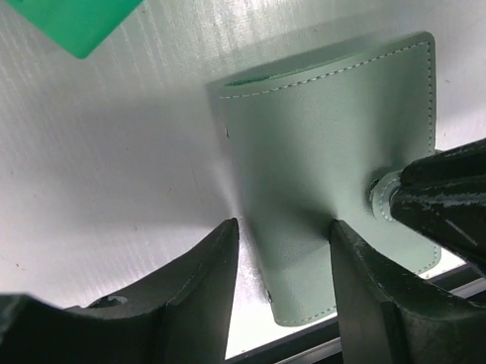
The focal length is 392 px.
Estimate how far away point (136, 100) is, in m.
0.13
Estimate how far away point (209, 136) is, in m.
0.14
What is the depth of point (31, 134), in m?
0.12
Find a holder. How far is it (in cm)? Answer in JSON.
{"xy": [329, 148], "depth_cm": 14.2}
